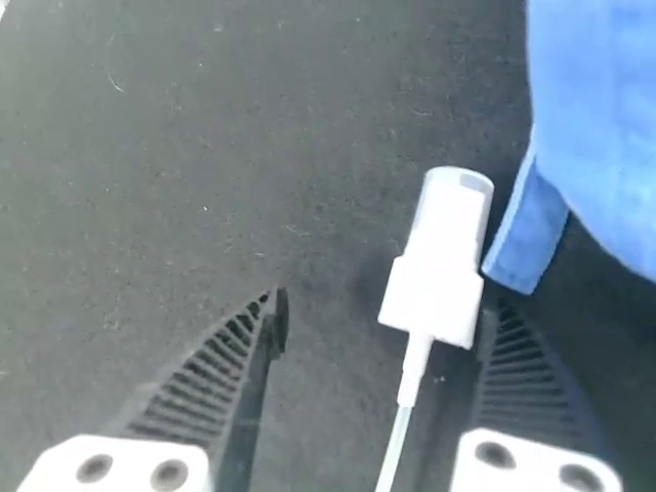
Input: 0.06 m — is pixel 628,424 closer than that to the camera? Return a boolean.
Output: False
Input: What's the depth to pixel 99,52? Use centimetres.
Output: 20.1 cm.
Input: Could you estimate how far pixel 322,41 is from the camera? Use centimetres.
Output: 15.7 cm.
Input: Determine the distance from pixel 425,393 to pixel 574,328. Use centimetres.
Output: 4.1 cm.
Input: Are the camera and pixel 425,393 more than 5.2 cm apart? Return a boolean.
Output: True
